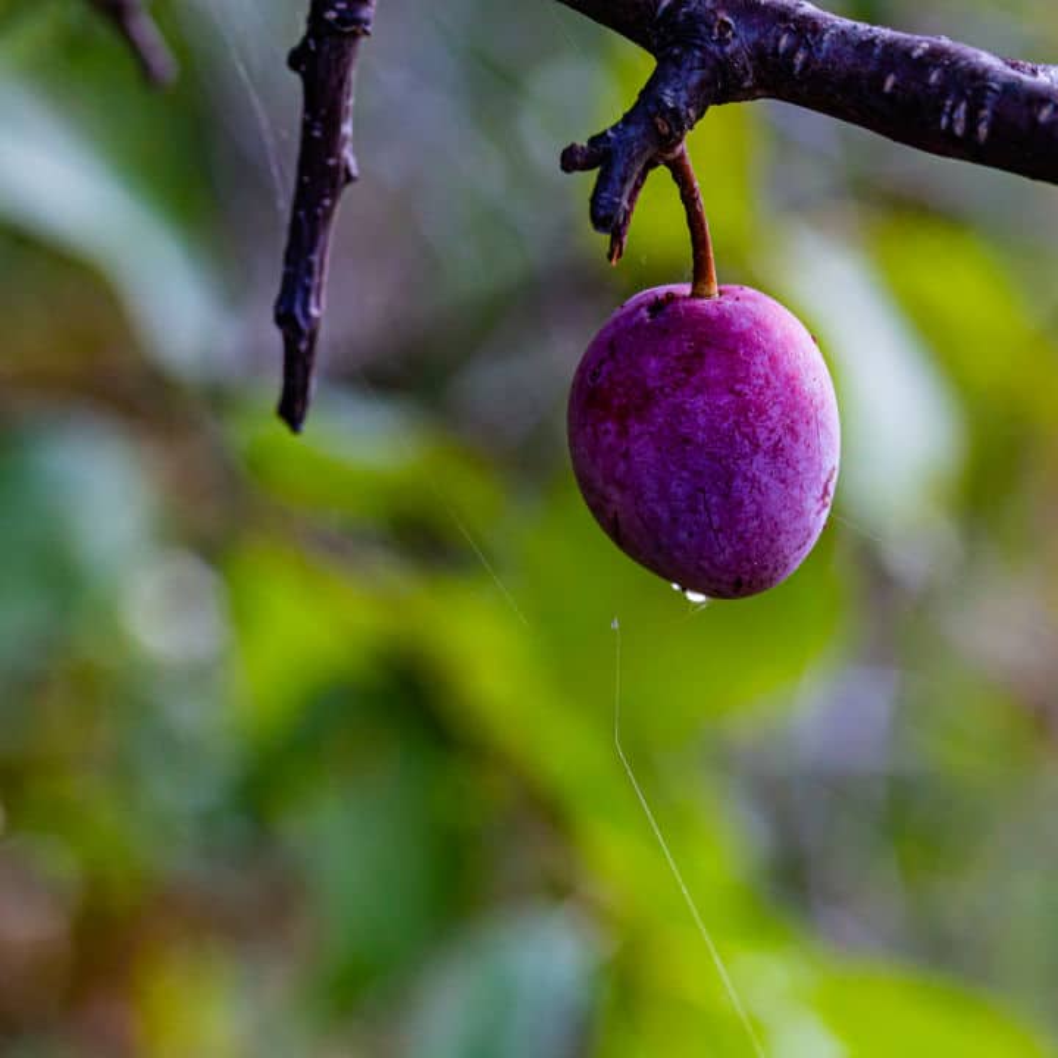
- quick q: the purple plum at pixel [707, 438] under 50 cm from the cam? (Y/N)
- Y.
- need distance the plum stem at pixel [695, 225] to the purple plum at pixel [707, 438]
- I'd say 2.3 cm.
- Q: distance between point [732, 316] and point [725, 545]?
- Roughly 2.5 cm.
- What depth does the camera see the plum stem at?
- Around 24.5 cm.
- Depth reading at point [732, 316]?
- It's 25.3 cm away.
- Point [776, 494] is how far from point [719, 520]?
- It's about 0.8 cm.
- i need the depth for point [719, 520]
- About 24.9 cm from the camera.
